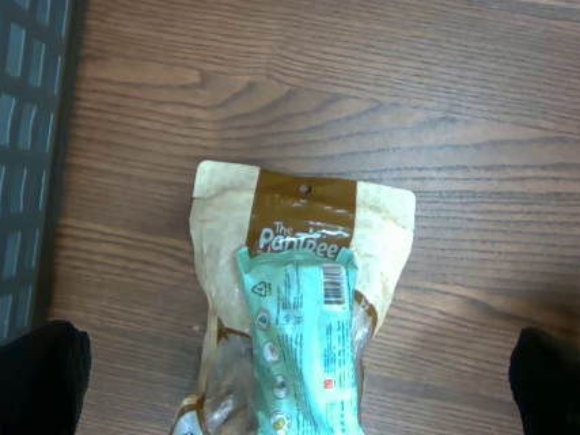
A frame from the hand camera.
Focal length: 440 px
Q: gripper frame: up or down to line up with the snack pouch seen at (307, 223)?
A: down
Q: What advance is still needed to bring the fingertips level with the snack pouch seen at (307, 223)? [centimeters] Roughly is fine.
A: 18 centimeters
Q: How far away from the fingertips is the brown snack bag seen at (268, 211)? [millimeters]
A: 199 millimeters
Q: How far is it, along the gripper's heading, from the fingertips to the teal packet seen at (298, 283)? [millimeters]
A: 144 millimeters
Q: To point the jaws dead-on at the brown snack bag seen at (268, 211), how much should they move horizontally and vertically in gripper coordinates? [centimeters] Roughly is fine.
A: left: 2 centimeters, then down: 7 centimeters
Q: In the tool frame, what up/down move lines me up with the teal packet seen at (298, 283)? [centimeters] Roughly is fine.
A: down: 9 centimeters
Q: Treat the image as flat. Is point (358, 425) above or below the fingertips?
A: below
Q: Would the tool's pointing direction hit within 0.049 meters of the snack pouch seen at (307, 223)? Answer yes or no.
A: no
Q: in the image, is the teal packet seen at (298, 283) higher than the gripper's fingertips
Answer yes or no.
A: yes
